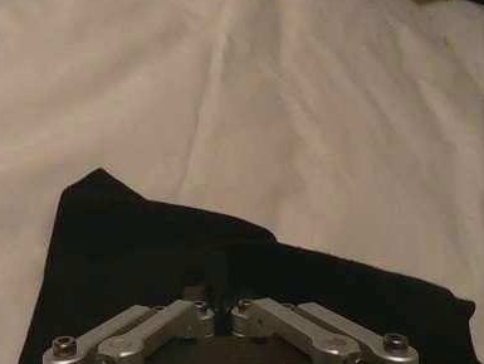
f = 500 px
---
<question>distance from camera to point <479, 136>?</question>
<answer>Point <479, 136> is at a depth of 74.7 centimeters.</answer>
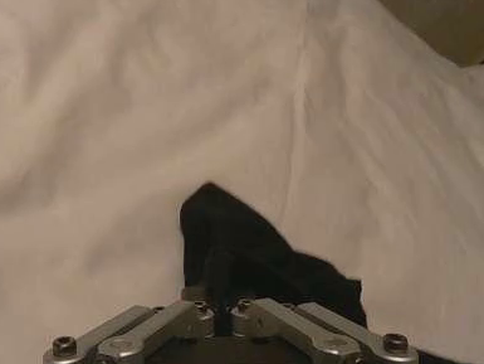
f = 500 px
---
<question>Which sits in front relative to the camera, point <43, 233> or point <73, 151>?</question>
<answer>Measured from the camera, the closer of point <43, 233> and point <73, 151> is point <43, 233>.</answer>
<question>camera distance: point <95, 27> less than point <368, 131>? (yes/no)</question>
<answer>Yes.</answer>
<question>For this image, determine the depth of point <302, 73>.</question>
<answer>Seen from the camera, point <302, 73> lies at a depth of 58.8 centimeters.</answer>
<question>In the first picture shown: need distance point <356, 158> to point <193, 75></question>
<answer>The 3D distance between point <356, 158> and point <193, 75> comes to 19.0 centimeters.</answer>
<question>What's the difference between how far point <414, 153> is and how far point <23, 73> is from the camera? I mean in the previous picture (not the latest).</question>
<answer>The distance from the camera to point <414, 153> exceeds that to point <23, 73> by 31.0 centimeters.</answer>
